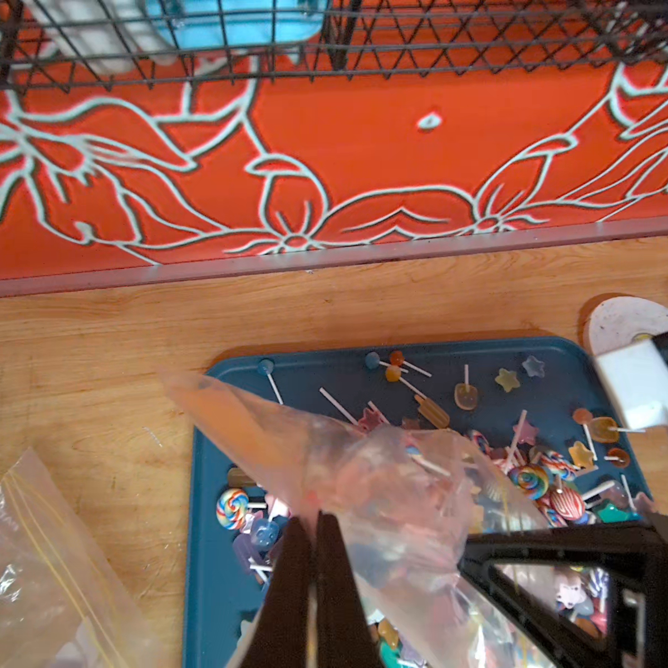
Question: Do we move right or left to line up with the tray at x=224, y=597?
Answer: left

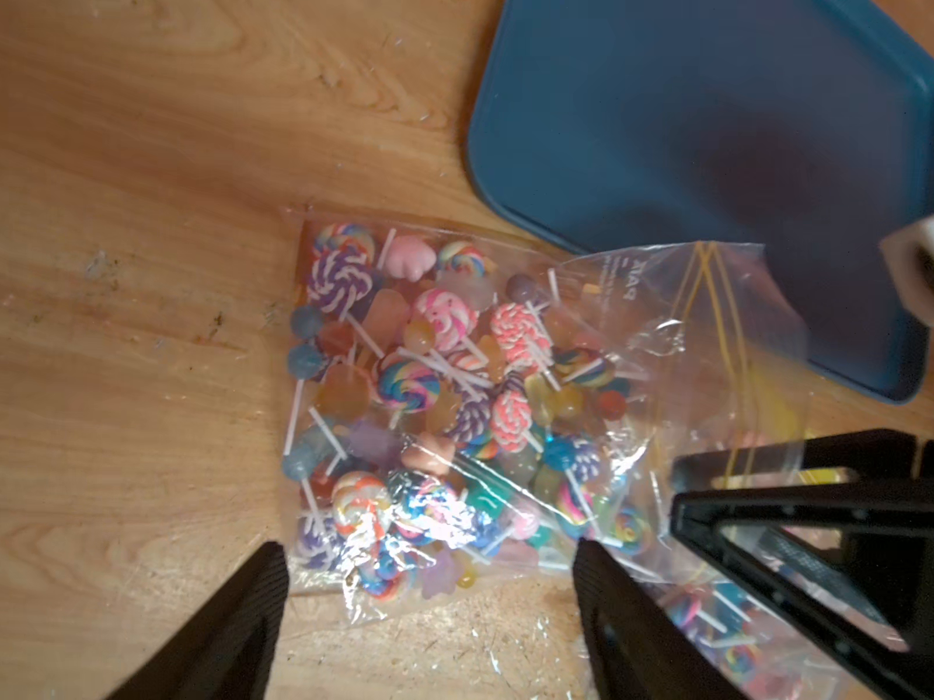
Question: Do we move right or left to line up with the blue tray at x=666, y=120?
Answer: right

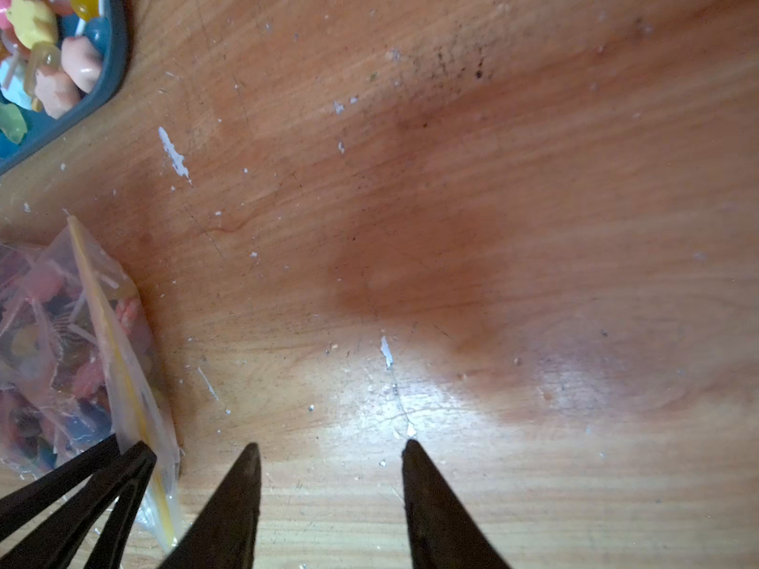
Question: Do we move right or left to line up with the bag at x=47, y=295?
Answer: left

